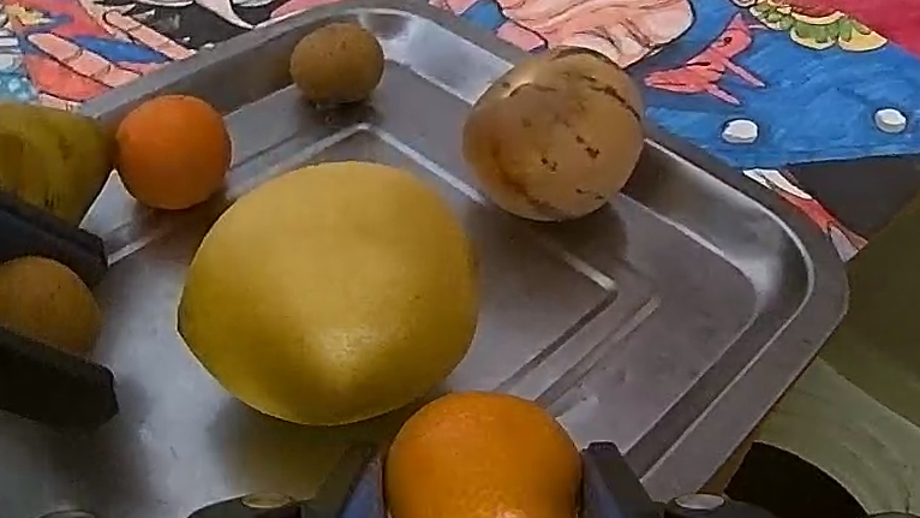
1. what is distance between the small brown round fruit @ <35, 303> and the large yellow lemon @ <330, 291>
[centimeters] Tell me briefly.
6.0cm
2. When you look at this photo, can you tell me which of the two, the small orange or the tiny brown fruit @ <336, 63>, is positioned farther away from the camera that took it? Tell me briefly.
It would be the tiny brown fruit.
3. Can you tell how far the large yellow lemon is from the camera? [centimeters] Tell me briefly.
Maybe 16.5cm.
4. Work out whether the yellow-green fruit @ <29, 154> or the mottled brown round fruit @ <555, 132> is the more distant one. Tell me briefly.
The mottled brown round fruit, I'd say.
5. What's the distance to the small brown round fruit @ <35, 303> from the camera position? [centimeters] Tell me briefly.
The depth is 16.2cm.
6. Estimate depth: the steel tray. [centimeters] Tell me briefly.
The steel tray sits about 23.7cm away.
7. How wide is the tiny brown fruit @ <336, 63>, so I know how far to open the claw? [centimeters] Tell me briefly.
roughly 3.1cm
